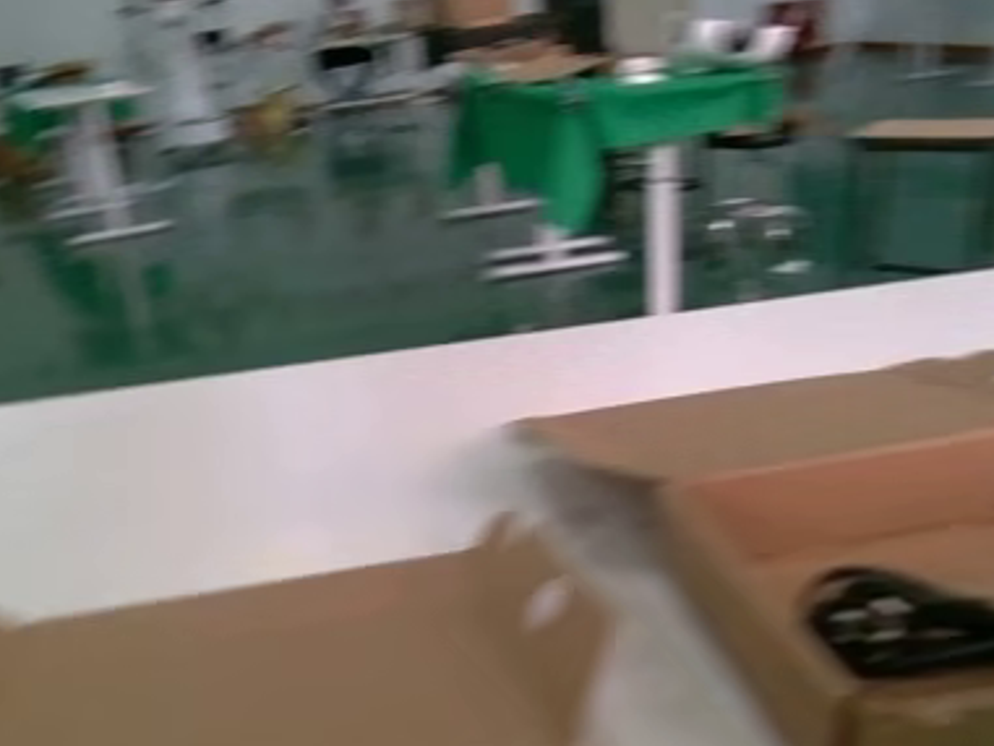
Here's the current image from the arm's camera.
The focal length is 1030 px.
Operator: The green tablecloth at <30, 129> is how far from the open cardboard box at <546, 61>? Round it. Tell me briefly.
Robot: Straight line: 350 centimeters.
